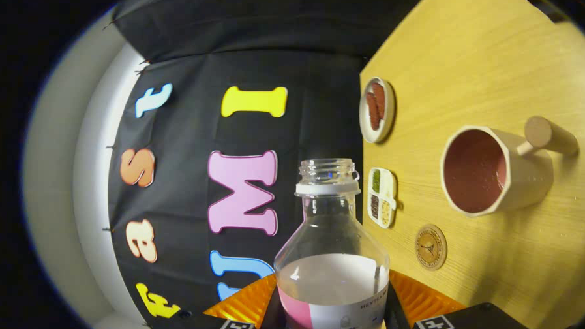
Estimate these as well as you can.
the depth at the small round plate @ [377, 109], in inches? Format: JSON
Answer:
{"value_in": 23.9}
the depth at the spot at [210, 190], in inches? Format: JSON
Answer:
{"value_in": 31.5}
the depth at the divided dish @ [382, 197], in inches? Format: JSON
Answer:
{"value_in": 20.5}
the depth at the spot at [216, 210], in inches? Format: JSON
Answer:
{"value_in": 30.8}
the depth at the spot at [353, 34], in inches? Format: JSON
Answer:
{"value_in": 30.7}
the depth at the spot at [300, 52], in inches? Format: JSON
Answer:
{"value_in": 36.7}
